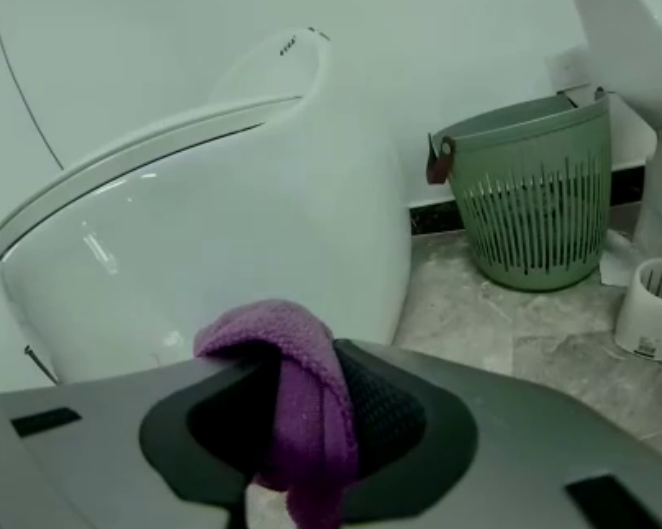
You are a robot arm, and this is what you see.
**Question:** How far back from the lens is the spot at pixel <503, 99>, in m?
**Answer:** The distance from the camera to the spot at pixel <503, 99> is 0.464 m.

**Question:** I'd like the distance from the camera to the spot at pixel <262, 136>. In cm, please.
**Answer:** The distance between the lens and the spot at pixel <262, 136> is 19.7 cm.

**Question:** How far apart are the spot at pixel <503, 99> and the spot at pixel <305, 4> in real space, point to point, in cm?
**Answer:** As the crow flies, the spot at pixel <503, 99> to the spot at pixel <305, 4> is 63.9 cm.

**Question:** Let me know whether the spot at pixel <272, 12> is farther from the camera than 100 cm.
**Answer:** no

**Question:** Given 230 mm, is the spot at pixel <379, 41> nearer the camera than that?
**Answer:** no

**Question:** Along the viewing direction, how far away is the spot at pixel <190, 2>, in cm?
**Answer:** The depth of the spot at pixel <190, 2> is 58.8 cm.

